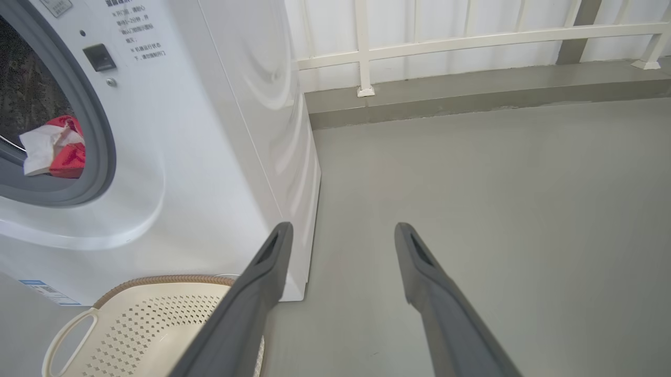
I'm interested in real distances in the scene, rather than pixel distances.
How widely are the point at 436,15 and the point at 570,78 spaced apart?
590mm

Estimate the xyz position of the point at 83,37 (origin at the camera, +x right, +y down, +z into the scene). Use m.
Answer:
(-0.226, -0.157, 0.219)

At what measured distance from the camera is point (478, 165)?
2.545 ft

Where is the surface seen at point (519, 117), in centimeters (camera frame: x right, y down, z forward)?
(69.6, -34.7, 94.1)

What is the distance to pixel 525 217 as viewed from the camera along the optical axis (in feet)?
1.992

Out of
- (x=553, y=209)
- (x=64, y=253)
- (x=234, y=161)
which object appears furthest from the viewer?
(x=553, y=209)

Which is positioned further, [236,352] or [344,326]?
[344,326]

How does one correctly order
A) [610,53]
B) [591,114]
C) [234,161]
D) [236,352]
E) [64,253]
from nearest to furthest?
[236,352] → [234,161] → [64,253] → [591,114] → [610,53]

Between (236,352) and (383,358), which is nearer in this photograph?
(236,352)

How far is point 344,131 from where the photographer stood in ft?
3.476

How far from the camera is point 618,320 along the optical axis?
41.5 cm

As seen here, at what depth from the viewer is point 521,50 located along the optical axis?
43.64 inches

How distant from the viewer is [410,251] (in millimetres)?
93

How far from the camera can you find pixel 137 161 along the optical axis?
31.1 centimetres

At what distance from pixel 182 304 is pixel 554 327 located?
2.214 feet

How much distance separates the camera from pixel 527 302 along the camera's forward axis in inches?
18.29

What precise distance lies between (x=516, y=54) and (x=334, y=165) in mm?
1019

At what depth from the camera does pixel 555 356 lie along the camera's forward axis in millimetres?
397

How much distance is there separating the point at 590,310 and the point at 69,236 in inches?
35.60

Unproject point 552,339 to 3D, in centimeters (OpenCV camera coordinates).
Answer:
(36.9, 21.8, 41.5)

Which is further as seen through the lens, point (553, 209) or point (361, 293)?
point (553, 209)

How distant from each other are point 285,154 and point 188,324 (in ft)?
1.304

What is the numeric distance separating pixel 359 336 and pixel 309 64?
3.493ft
